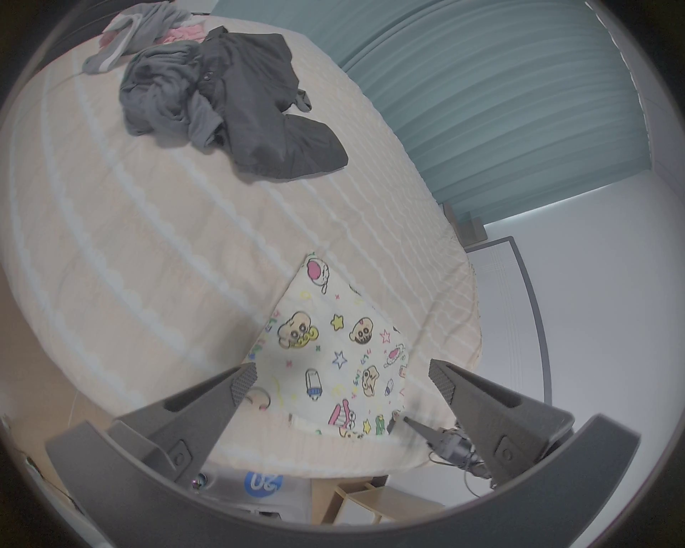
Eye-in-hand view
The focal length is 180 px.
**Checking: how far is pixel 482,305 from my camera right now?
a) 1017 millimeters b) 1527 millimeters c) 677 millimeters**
a) 1017 millimeters

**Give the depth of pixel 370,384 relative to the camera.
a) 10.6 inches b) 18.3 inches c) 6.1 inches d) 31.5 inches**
a) 10.6 inches

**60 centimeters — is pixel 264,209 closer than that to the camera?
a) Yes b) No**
a) Yes

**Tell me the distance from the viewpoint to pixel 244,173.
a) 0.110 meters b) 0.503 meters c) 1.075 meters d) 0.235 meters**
d) 0.235 meters

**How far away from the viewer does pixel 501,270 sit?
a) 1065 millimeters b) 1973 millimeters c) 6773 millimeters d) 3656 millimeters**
a) 1065 millimeters

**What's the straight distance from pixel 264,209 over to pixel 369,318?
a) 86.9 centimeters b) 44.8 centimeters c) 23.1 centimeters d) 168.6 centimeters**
c) 23.1 centimeters

